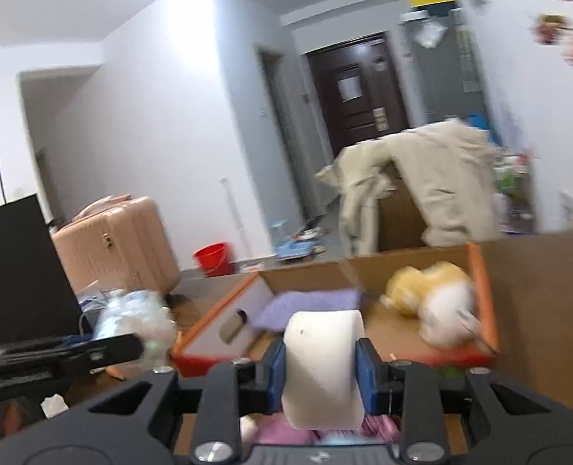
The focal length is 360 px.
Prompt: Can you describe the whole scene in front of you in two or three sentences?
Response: My black gripper is at the bottom of the view, with a white object between its two fingers. Beyond it is a brown, open-topped box with soft-looking yellow, white and purple items in it, and a cream garment is draped over a chair behind that. The background is a room with white walls, a dark brown door and a red container on the left.

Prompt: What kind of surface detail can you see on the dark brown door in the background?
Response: Rectangular panels

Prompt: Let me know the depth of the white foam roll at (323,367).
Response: 0.13 metres

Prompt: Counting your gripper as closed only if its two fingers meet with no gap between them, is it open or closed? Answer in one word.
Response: Open

